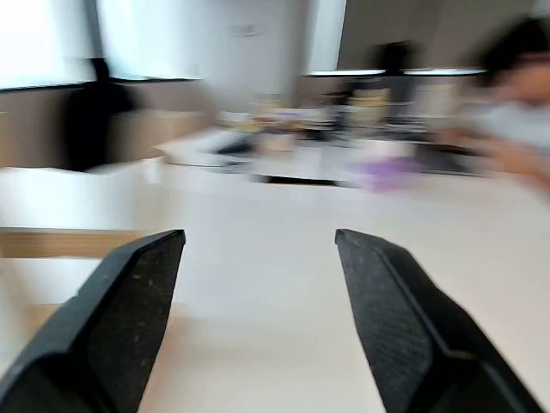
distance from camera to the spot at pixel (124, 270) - 0.065 meters
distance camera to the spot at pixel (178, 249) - 0.095 meters
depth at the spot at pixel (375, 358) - 0.073 meters
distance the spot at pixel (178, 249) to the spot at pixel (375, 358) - 0.072 meters
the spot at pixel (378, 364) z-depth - 0.071 meters
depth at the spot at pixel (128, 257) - 0.069 meters
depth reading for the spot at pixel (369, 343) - 0.077 meters
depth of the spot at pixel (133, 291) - 0.066 meters
